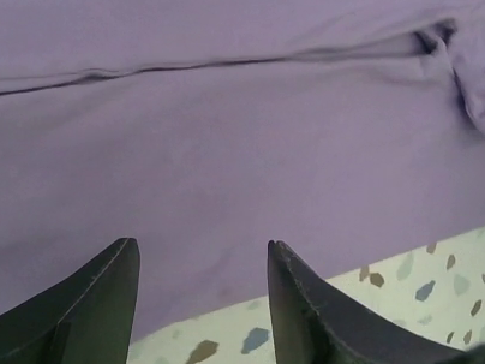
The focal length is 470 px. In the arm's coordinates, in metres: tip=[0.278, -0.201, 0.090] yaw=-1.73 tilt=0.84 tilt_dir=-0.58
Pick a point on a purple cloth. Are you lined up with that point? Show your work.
Purple cloth: at (324, 21)
Going straight down, the gripper lands at: (137, 208)
Error right in the image ~ 0.106 m
Error up in the image ~ 0.097 m
Image right, in the arm's axes = (cos(yaw), sin(yaw)) = (cos(-1.73), sin(-1.73)) = (-0.159, -0.987)
Image up, in the arm's axes = (-sin(yaw), cos(yaw)) = (0.987, -0.159)
Move = error right * image right + error up * image up = 0.106 * (-0.159, -0.987) + 0.097 * (0.987, -0.159) = (0.079, -0.120) m
Target = tip + move = (0.278, -0.201) + (0.079, -0.120) = (0.357, -0.321) m
Distance to move = sqrt(0.079**2 + (-0.120)**2) = 0.144 m
Lined up (within 0.02 m)? 0.144 >= 0.02, so no
